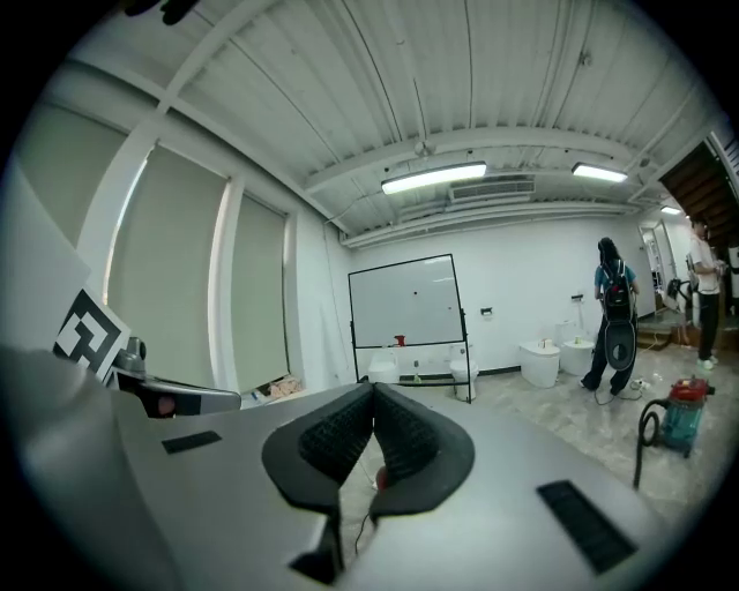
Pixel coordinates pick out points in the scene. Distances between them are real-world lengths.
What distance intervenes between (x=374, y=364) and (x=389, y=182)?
7.960 ft

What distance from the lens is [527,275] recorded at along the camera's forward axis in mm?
2229

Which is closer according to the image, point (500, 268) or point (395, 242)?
point (500, 268)

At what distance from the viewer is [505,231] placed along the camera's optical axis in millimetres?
2388

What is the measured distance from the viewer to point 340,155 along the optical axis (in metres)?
1.57

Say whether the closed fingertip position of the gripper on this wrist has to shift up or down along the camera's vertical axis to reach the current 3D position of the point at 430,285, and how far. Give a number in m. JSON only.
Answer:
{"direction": "up", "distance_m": 0.160}

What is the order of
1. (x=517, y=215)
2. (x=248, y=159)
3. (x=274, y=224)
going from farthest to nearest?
(x=517, y=215), (x=274, y=224), (x=248, y=159)

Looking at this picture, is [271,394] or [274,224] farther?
[274,224]

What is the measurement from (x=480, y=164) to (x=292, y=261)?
2321mm

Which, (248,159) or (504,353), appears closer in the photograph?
(248,159)

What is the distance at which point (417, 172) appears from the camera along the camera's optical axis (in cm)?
157.0

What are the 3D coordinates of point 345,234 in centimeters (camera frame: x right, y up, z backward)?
(-48.5, 108.8, -297.3)

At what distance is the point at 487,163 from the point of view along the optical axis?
162.2 cm

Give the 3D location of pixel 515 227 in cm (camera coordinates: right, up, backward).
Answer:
(238.1, 114.1, -232.2)

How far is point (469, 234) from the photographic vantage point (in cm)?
261.2

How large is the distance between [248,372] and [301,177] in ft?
7.18

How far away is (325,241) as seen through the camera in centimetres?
250.9

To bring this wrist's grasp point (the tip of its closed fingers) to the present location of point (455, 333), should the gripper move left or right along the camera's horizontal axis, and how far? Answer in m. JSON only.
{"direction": "right", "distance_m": 0.826}

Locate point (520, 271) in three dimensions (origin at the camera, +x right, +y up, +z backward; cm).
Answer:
(234.3, 38.7, -227.7)

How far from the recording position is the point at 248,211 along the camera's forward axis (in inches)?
58.40

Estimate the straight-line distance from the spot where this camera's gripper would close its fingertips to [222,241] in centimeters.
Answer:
161.8

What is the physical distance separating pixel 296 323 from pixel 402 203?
2.31 meters

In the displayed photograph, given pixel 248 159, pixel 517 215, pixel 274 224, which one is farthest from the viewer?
pixel 517 215

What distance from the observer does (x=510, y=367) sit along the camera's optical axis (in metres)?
2.23

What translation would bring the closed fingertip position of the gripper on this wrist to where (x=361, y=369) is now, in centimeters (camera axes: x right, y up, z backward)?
(-19.4, -127.8, -287.6)

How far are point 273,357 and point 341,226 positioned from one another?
6.965 ft

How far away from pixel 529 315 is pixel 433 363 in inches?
68.04
